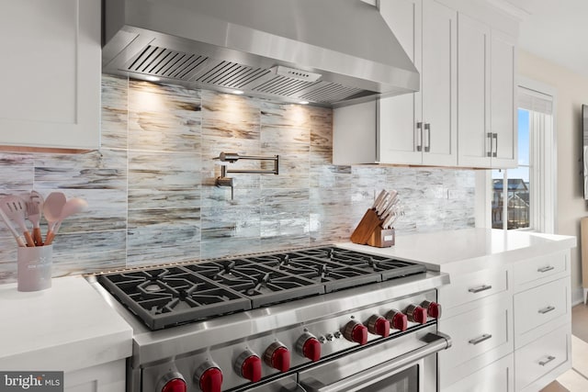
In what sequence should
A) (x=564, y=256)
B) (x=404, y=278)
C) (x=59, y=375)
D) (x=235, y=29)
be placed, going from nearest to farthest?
(x=59, y=375), (x=235, y=29), (x=404, y=278), (x=564, y=256)

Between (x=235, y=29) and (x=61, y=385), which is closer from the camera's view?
(x=61, y=385)

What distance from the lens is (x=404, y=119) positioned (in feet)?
6.93

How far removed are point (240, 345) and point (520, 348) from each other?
6.18 ft

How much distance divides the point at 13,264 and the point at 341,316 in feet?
3.77

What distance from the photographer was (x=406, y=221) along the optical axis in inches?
106

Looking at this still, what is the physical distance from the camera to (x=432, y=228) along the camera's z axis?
9.36 ft

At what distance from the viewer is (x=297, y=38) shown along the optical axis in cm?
145

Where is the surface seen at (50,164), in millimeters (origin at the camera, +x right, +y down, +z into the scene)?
(-884, -113, 1474)

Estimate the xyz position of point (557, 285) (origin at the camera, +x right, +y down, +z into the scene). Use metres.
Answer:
(1.68, 0.57, 2.59)

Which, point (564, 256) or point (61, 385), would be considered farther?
point (564, 256)

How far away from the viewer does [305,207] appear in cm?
219

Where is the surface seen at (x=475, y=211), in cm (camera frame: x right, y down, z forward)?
(143, 12, 320)

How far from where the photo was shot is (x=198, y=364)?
105 cm

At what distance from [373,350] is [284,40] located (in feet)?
3.70

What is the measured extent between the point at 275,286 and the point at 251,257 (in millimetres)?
539

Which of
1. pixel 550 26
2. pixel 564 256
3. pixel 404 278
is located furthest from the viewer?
pixel 550 26

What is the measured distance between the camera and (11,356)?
84cm

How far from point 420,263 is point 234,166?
95 centimetres

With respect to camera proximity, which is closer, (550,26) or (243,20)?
(243,20)

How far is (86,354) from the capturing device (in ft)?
3.01

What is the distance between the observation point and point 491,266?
203 cm

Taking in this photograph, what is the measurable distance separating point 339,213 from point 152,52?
136cm
